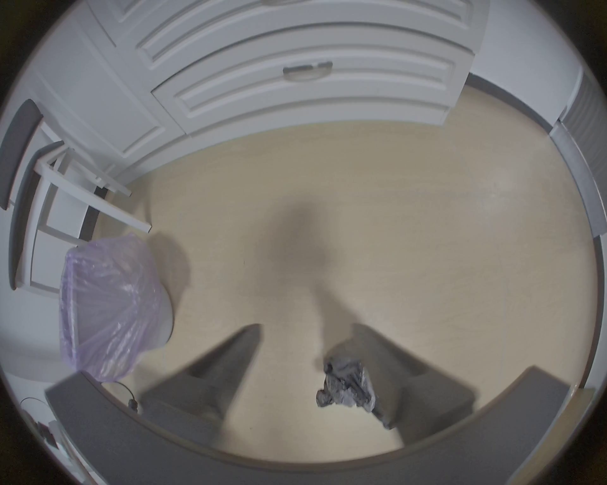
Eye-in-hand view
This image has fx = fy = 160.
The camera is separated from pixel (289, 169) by 37.1 centimeters.
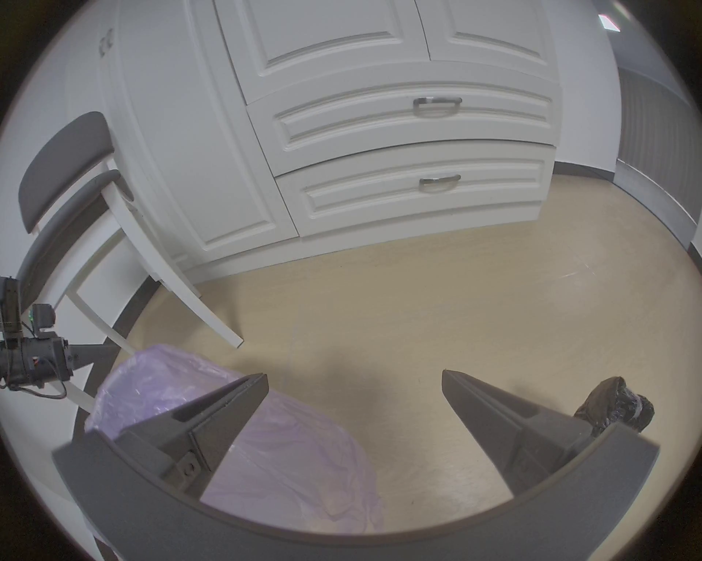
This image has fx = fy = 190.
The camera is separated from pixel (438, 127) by 32.4 centimeters.
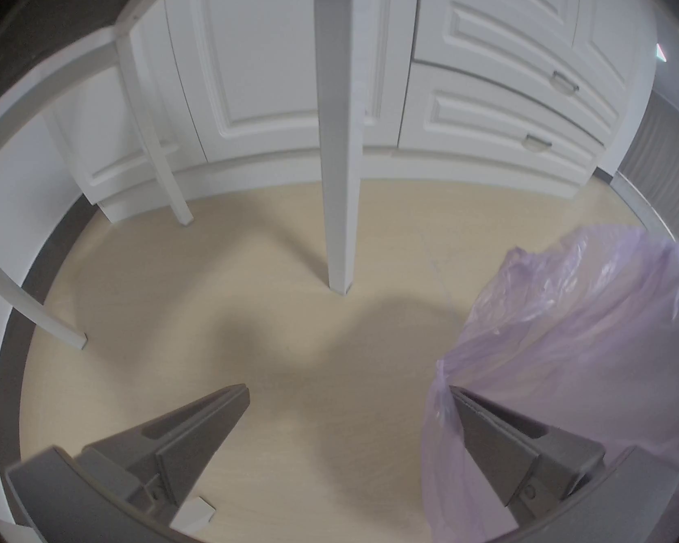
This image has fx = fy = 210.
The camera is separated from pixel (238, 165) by 41.0 centimeters.
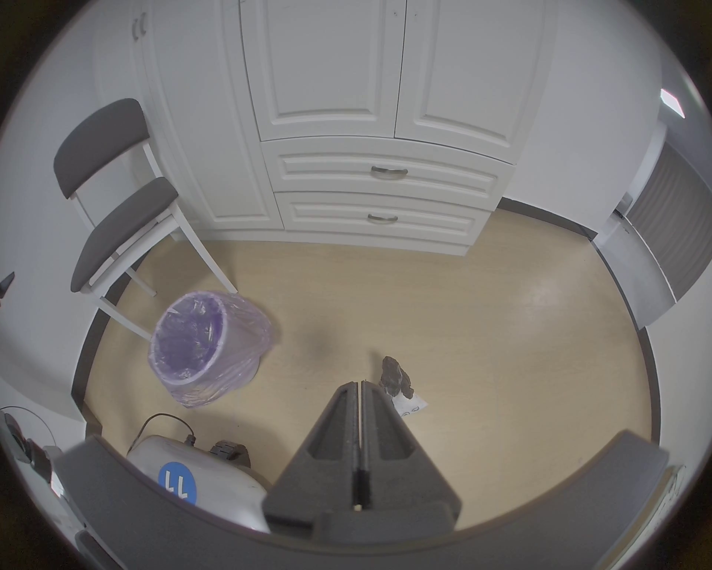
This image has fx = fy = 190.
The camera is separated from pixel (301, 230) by 77.3 centimeters.
